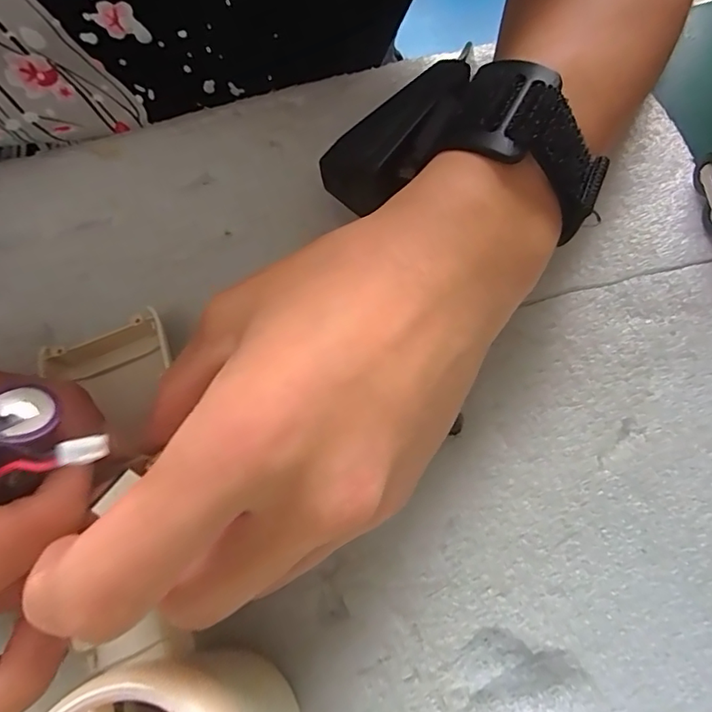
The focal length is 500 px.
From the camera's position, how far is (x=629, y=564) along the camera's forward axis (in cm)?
16.2

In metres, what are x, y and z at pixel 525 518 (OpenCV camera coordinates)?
(0.059, 0.054, 0.171)

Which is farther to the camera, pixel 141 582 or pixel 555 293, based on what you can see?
pixel 555 293

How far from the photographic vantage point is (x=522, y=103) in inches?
5.19

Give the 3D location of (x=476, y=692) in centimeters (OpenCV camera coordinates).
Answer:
(3.9, 10.2, 16.4)

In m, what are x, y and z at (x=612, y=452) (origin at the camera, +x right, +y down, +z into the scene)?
(0.092, 0.033, 0.171)

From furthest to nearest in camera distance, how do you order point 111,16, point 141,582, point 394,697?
point 111,16 → point 394,697 → point 141,582

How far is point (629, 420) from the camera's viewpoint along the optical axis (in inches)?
6.77

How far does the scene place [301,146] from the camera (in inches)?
8.46

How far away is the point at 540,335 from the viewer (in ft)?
0.596

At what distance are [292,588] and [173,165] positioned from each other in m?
0.177

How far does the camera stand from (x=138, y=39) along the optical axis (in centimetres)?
22.2

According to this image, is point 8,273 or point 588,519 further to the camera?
point 8,273

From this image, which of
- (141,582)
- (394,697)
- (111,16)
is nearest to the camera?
(141,582)

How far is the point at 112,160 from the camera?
229mm

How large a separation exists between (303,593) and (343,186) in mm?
143

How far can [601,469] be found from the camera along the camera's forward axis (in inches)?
6.67

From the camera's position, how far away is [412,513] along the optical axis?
18.0 centimetres

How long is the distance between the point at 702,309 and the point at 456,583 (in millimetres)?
135

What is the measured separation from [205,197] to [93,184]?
51mm

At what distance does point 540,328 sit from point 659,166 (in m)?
0.092

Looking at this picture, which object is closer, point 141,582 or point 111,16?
point 141,582
